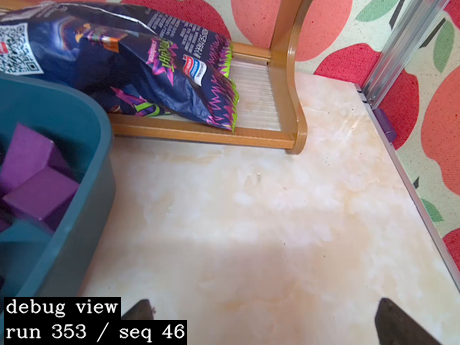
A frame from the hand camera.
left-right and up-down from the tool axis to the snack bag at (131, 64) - left 0.11 meters, up 0.08 meters
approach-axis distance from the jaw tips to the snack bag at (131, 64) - 0.14 meters
